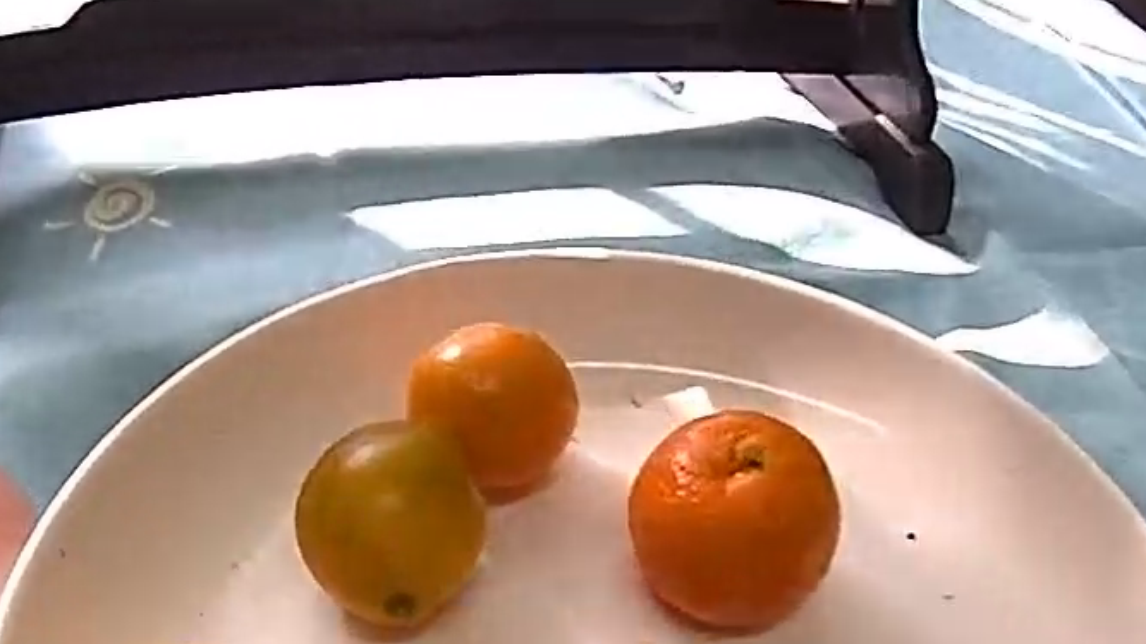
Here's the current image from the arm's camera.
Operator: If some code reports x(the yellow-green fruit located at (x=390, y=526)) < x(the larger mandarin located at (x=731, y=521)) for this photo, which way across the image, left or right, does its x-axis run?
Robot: right
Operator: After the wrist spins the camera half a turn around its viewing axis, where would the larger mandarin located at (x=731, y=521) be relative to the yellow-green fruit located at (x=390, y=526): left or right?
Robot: left
